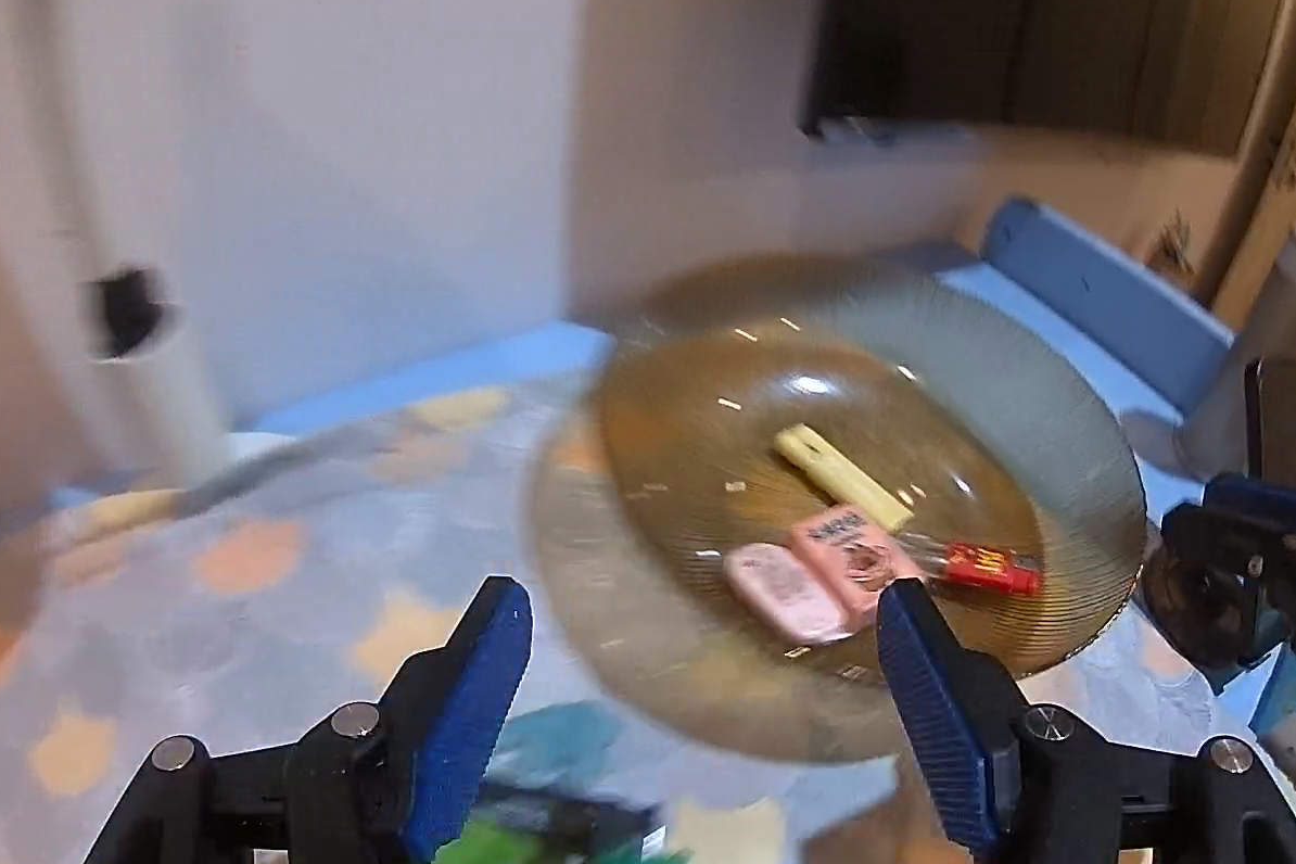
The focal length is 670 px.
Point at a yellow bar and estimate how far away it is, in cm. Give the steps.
Location: (840, 473)
Endpoints: (781, 431), (900, 530)
Apparent size = sqrt((900 - 781)^2 + (530 - 431)^2) = 155 px
Actual size ≈ 8.2 cm
Depth = focal length * actual size / apparent size = 670 * 8.2 / 155 = 35.4 cm
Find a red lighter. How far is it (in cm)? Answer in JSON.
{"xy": [986, 564], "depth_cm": 29.2}
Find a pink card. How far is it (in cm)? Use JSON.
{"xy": [849, 546], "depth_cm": 29.0}
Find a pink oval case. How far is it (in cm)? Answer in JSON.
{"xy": [776, 592], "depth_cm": 27.5}
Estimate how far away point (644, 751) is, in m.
0.233
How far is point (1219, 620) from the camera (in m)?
0.289
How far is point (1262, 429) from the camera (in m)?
0.247
